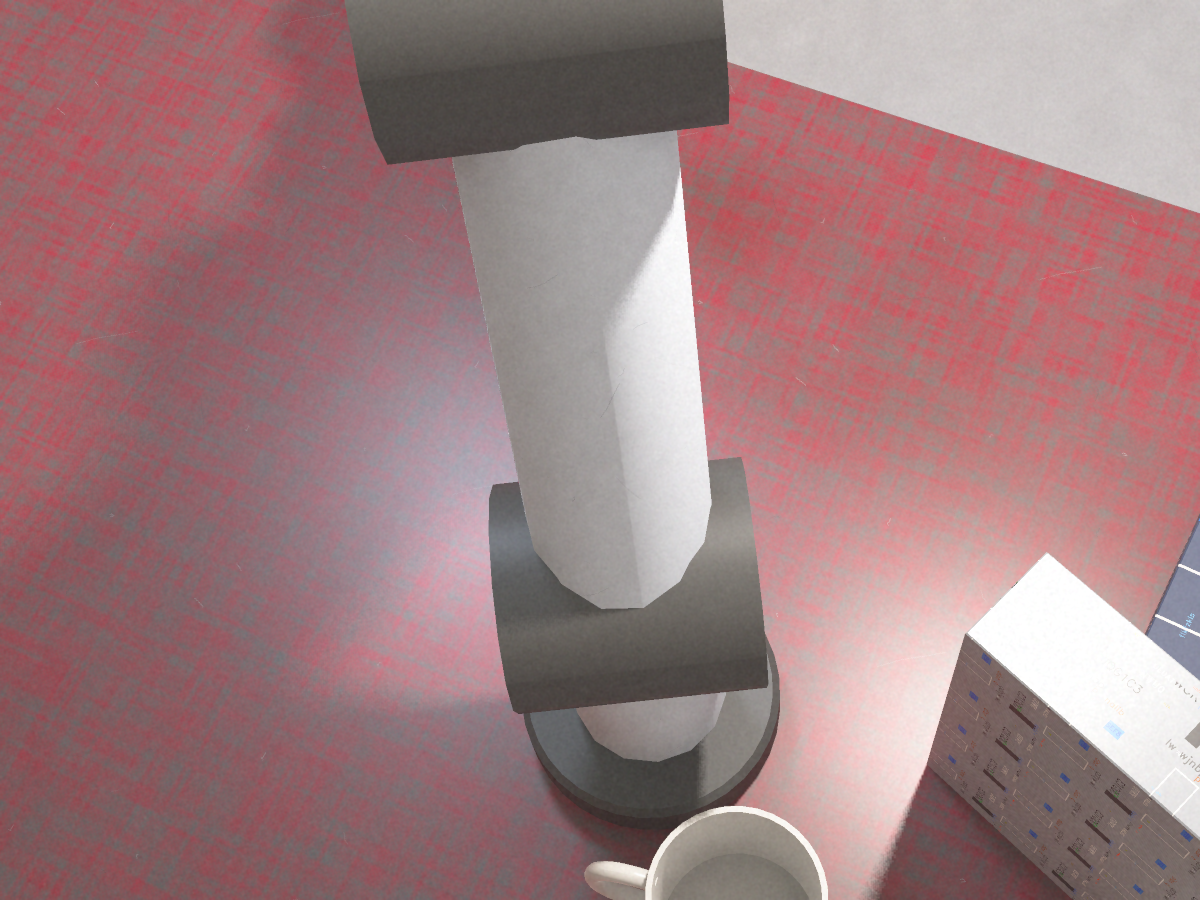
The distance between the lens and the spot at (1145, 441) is 1.069 meters.
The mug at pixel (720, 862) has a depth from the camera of 0.980 meters.
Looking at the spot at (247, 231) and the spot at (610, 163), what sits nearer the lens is the spot at (610, 163).
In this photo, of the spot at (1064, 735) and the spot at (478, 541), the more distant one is the spot at (478, 541).
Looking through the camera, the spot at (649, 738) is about 0.935 meters away.
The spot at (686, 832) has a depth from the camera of 0.904 meters.
